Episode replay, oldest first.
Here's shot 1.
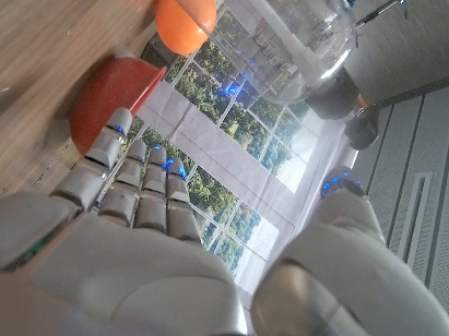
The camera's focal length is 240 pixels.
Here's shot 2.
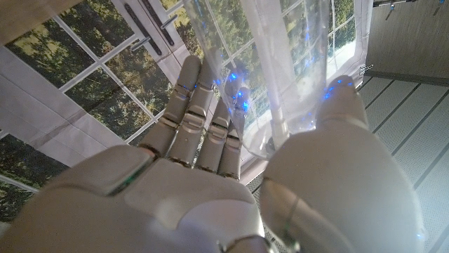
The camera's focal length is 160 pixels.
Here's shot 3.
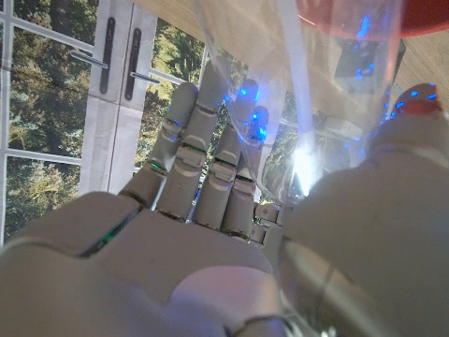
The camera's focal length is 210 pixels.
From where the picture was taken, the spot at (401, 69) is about 35 centimeters away.
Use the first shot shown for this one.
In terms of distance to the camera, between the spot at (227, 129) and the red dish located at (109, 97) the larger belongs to the spot at (227, 129).
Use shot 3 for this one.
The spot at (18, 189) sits 38 centimeters from the camera.
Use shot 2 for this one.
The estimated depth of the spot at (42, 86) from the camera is 39 centimeters.
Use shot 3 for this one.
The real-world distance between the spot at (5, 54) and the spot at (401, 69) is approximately 64 centimeters.
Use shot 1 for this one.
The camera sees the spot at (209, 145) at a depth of 84 centimeters.
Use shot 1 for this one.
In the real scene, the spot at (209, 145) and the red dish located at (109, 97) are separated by 59 centimeters, point to point.
